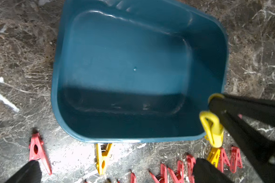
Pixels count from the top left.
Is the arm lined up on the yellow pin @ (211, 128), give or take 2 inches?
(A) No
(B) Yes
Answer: A
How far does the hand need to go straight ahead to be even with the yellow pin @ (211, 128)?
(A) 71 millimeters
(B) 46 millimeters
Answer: A
